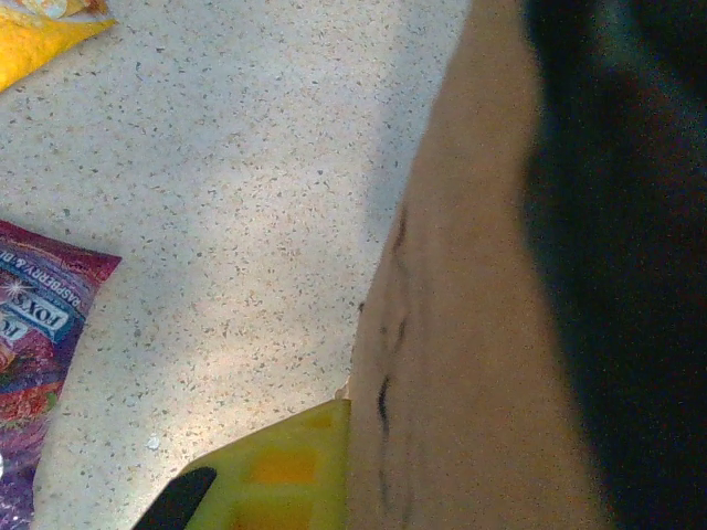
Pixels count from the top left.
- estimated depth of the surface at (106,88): 26.5 centimeters
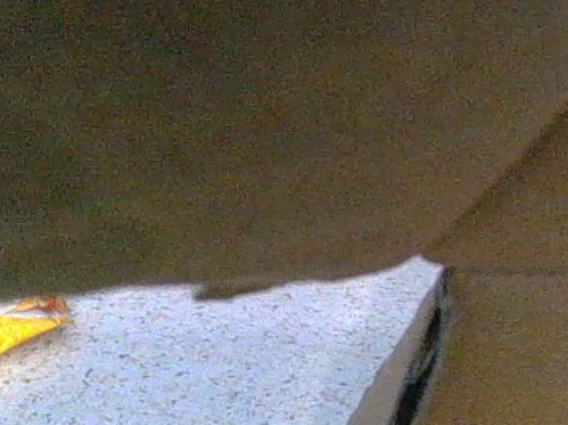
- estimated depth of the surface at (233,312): 34.4 centimeters
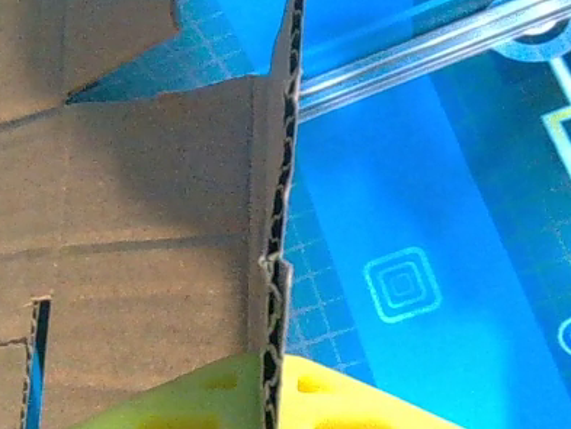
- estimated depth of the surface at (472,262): 66.5 centimeters
